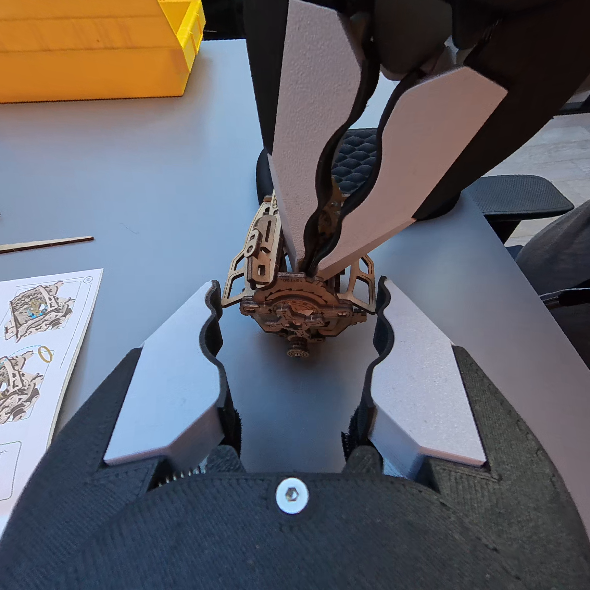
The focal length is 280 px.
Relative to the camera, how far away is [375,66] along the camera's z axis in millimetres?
89

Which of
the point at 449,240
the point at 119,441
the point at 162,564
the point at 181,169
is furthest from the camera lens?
the point at 181,169

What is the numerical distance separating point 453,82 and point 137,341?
0.20 m

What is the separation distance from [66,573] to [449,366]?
0.09m

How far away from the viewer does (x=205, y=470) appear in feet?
0.23

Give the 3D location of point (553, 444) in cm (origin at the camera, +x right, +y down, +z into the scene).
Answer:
(13.9, 8.1, 14.3)

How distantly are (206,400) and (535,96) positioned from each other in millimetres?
116

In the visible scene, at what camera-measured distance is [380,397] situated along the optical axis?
2.80 inches

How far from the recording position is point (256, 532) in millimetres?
44

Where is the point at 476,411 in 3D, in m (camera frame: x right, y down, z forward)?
(0.045, 0.029, 0.067)

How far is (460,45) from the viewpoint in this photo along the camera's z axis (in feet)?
0.24

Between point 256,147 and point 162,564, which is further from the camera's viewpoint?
point 256,147

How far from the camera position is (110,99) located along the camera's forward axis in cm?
37.6

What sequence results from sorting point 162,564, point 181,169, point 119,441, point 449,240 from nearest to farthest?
point 162,564 < point 119,441 < point 449,240 < point 181,169

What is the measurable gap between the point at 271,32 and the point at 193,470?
0.397 ft

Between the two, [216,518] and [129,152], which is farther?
[129,152]

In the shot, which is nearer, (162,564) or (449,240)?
(162,564)

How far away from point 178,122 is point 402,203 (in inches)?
13.72

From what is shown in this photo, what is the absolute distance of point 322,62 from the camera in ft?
0.27

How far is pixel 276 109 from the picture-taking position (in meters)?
0.09

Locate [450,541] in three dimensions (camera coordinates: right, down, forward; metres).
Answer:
(0.025, 0.040, 0.043)

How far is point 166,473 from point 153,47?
1.443ft

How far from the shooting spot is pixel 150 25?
31.3cm
